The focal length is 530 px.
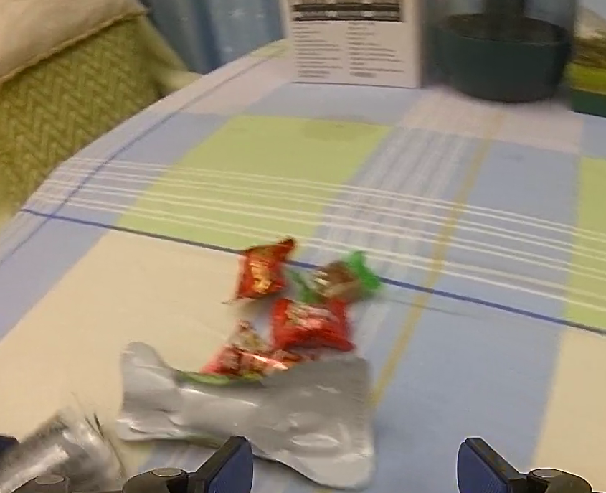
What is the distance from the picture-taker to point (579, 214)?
296 millimetres

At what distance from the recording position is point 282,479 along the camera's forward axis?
193mm

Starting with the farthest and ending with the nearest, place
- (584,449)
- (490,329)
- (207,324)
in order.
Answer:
1. (207,324)
2. (490,329)
3. (584,449)

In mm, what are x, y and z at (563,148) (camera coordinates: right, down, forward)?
(189, -78, 363)

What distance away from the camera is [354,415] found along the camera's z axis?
19.4 centimetres

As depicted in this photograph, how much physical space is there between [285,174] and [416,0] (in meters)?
0.21

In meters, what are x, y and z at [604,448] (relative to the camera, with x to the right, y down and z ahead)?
(0.117, 0.076, 0.176)

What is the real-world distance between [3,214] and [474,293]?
1.21 meters

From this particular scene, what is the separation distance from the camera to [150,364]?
0.22 meters

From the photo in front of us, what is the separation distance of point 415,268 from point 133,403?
156mm

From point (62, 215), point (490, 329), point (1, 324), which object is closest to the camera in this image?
point (490, 329)

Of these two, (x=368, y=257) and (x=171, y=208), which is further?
(x=171, y=208)

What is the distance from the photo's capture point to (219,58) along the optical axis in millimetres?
1240

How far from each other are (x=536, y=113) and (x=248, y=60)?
1.161ft

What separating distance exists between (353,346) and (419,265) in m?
0.07

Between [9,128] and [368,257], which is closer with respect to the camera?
[368,257]

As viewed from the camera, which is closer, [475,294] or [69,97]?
[475,294]

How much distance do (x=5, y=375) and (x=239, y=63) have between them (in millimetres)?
470

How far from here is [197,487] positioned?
0.09 m

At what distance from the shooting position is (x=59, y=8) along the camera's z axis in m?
1.00

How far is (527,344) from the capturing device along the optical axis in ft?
0.74

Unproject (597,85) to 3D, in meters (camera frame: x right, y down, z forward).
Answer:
(0.240, -0.144, 0.391)

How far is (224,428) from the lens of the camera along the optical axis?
0.20 meters
